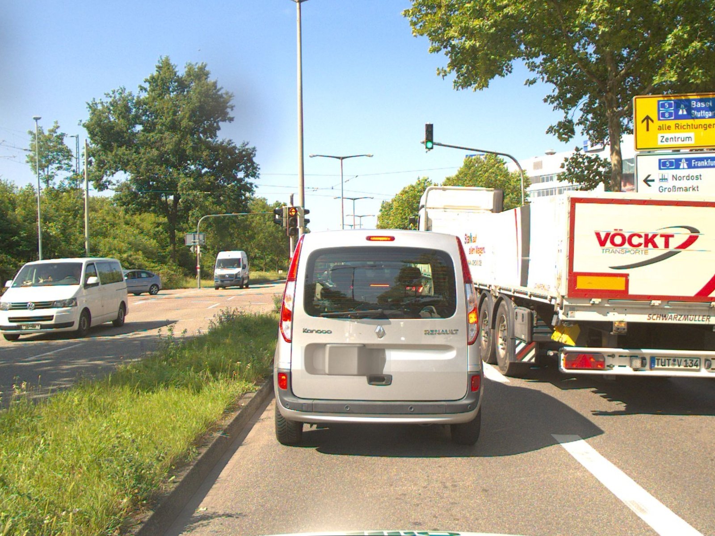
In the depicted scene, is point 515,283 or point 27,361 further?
point 27,361

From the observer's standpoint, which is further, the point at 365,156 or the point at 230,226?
the point at 230,226

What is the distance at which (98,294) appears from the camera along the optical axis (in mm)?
18482

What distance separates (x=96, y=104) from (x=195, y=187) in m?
12.7

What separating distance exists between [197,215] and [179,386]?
201 feet

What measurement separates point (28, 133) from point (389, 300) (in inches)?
2176

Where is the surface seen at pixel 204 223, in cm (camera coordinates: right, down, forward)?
(-1465, -407, 6938)

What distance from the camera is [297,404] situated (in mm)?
5675

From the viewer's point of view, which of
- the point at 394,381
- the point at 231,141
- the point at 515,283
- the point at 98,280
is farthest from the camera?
the point at 231,141

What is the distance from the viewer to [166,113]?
69.6m

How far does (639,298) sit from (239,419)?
4009 mm

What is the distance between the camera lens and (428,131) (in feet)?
79.1

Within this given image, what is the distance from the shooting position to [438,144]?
969 inches

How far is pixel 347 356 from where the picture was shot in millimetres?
5849

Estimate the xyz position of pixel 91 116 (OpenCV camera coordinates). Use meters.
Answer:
(-25.93, -14.06, 70.53)

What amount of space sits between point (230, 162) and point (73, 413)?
6908 centimetres

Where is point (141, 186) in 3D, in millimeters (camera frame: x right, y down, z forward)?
(-21636, -7829, 72465)

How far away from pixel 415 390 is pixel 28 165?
5606 cm

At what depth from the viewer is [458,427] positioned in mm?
5972

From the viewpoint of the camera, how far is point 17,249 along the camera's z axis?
1774 inches

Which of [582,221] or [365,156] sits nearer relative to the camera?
[582,221]

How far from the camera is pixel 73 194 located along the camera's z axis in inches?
2717

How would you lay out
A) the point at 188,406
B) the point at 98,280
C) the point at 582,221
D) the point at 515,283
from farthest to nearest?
1. the point at 98,280
2. the point at 515,283
3. the point at 582,221
4. the point at 188,406
